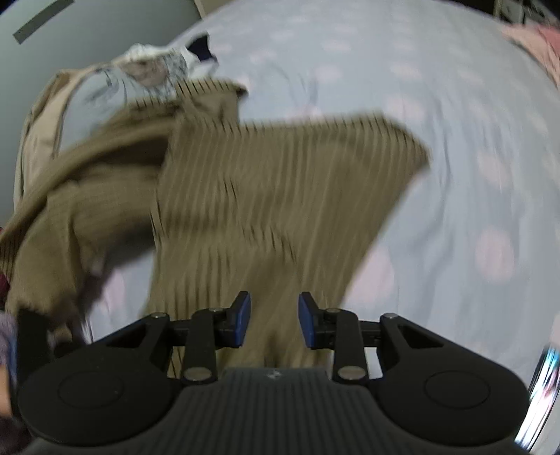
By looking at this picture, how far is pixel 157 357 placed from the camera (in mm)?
64

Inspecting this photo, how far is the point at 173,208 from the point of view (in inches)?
11.97

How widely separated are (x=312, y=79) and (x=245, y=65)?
0.642ft

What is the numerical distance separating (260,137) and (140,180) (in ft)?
0.587

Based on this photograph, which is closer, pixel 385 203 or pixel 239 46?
pixel 385 203

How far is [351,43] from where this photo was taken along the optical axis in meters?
0.514

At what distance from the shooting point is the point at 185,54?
51.3 cm

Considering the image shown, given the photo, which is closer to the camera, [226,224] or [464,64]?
[226,224]

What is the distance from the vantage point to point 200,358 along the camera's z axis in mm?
61

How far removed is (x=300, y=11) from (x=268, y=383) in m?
1.094

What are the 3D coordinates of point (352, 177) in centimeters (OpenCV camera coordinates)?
(8.9, -6.4, 28.6)

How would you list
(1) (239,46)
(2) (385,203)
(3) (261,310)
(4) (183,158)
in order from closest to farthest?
(3) (261,310), (2) (385,203), (4) (183,158), (1) (239,46)

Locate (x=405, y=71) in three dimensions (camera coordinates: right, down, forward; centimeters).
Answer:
(27.7, -34.6, 42.7)

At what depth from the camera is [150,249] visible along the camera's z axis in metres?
0.349

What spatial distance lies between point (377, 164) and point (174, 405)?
0.313 m

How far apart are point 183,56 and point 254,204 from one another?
49.9 centimetres

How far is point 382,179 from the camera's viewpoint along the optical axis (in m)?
0.291

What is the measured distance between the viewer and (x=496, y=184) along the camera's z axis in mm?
280

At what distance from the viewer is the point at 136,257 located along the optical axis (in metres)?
0.348

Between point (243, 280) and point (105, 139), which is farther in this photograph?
point (105, 139)

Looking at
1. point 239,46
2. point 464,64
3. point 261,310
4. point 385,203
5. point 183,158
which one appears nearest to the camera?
point 261,310

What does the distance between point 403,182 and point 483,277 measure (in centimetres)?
16.0

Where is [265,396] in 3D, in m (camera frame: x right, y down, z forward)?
(-0.002, 0.035, 0.048)
